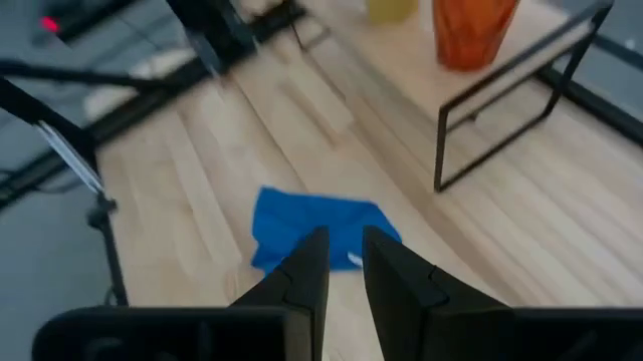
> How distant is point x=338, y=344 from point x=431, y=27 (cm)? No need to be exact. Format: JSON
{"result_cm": 42}
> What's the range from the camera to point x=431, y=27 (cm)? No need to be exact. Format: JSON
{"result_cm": 41}
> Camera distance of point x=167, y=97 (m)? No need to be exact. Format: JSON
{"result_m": 0.70}
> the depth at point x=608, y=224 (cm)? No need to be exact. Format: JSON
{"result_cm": 39}
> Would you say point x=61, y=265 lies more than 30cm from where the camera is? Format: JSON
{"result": true}
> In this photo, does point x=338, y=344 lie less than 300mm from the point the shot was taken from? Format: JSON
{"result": false}
